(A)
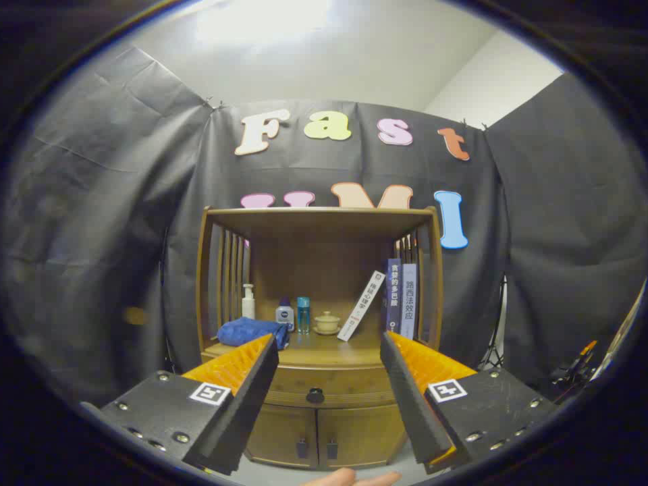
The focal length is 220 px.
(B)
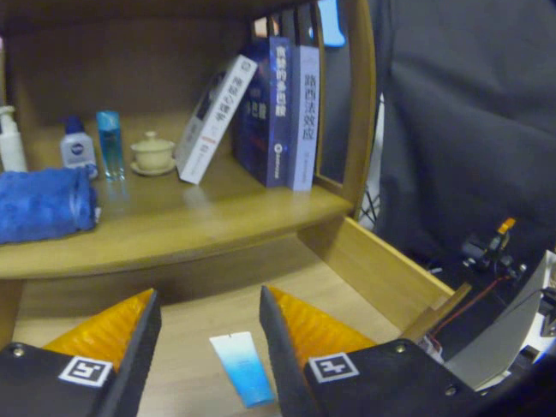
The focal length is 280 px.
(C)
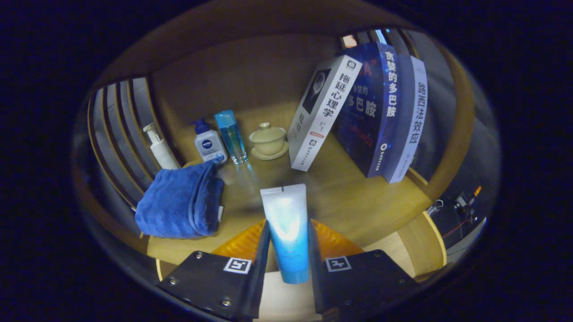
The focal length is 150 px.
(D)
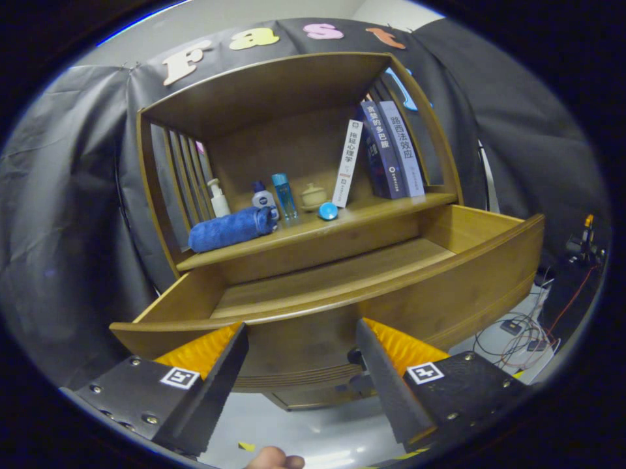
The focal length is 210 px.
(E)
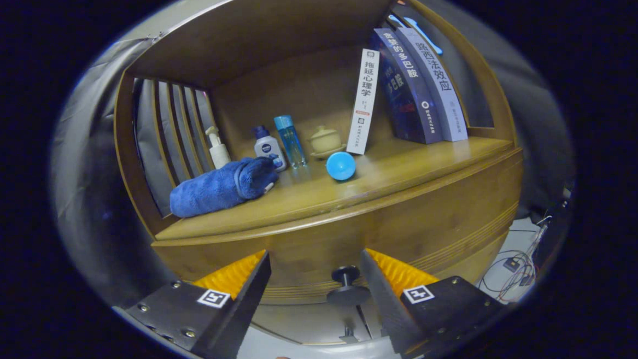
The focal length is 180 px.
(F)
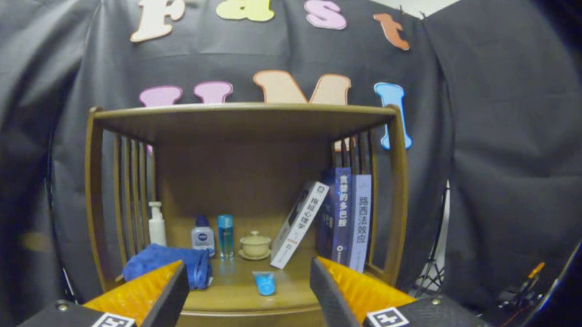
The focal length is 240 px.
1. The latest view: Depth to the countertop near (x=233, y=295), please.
Somewhere near 379 mm.
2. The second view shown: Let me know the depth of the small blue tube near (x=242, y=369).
Somewhere near 244 mm.
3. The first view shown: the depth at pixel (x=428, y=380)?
74 mm, roughly.
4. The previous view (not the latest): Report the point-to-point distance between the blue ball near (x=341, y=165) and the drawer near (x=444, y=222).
It's about 125 mm.
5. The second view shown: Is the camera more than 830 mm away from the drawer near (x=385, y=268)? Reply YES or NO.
NO
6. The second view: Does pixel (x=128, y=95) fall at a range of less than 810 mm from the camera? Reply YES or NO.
YES
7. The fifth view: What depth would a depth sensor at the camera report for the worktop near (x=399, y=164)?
Estimated at 186 mm.
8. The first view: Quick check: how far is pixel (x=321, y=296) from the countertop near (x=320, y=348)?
Somewhere around 263 mm.
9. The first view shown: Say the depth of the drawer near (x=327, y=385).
Estimated at 373 mm.
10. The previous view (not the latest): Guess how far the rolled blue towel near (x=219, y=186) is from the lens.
Maybe 206 mm.
